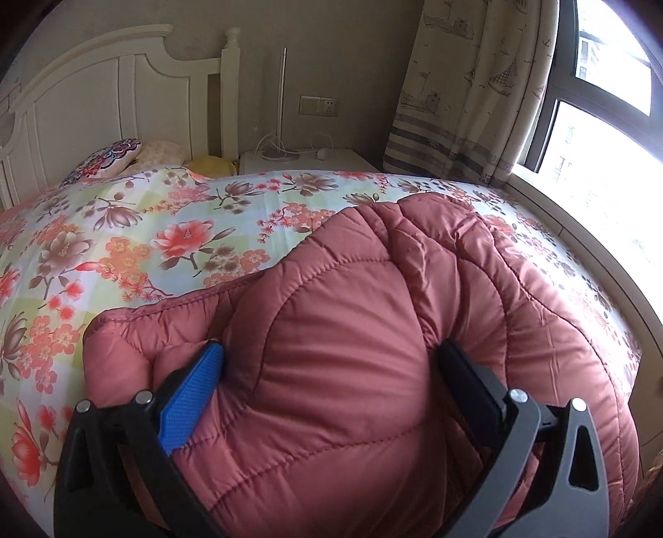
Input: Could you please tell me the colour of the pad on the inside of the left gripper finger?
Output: Bright blue
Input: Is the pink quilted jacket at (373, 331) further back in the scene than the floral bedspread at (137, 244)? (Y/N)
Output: N.
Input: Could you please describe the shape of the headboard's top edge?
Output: Curved, like an arch
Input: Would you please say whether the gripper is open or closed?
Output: Open
